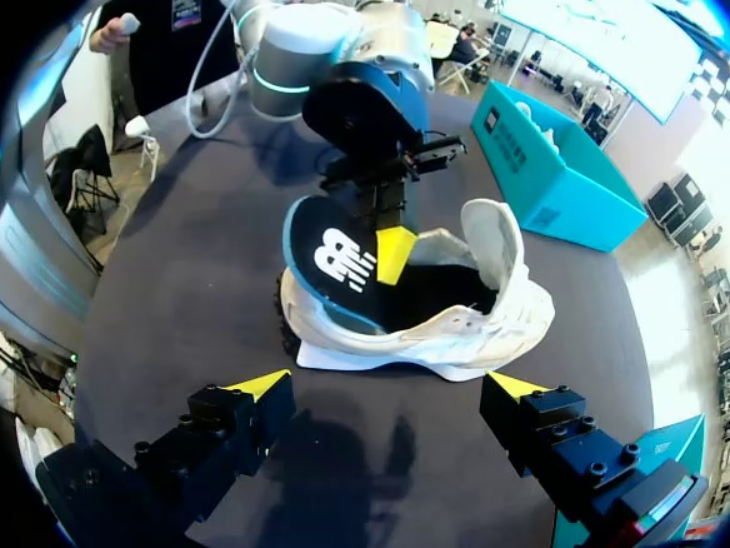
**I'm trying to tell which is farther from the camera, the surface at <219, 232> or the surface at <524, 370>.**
surface at <219, 232>

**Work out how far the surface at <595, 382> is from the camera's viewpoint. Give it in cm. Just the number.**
25.0

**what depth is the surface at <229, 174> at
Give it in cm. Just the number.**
36.1

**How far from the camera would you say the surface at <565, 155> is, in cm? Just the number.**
51.6

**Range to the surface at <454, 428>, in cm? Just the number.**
21.9

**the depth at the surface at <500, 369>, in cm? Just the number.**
25.5

